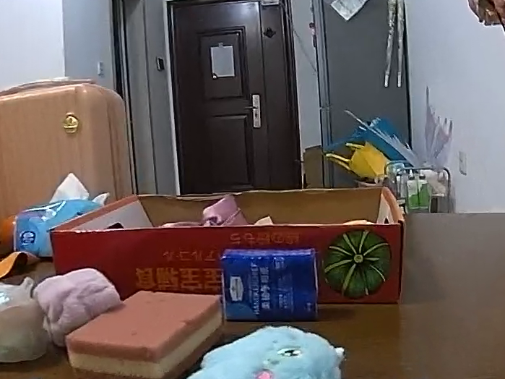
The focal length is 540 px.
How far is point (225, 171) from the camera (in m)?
5.03
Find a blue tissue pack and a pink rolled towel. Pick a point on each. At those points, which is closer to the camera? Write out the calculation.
Blue tissue pack: at (271, 283), depth ≈ 41.7 cm
Pink rolled towel: at (79, 299), depth ≈ 36.9 cm
Comparison: 36.9 < 41.7
Closer to the camera: pink rolled towel
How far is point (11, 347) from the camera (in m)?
0.36
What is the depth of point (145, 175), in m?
4.31
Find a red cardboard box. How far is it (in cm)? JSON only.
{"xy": [156, 267], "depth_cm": 47.8}
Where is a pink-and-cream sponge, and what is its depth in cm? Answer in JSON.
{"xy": [148, 341], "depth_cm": 32.0}
